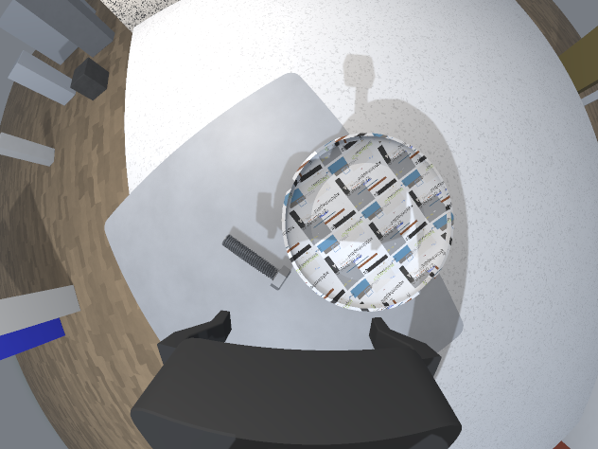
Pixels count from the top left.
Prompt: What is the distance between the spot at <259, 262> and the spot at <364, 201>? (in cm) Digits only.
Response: 13.6

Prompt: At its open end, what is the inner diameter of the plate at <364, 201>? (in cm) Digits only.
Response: 19.0

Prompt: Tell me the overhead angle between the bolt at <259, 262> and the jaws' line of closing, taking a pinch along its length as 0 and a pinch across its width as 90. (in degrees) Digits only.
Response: 31

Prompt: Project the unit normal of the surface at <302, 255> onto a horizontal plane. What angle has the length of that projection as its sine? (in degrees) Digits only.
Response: 35

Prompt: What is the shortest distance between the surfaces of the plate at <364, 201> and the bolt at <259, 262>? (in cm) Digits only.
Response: 1.1

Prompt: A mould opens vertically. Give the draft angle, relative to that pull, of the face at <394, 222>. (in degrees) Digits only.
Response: 90

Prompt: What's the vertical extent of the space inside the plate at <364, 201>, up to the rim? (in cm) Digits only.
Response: 1.9

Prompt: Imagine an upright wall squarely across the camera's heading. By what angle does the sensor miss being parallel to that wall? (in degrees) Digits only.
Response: 85

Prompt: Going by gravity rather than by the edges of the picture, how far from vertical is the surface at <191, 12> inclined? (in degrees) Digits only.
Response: 90

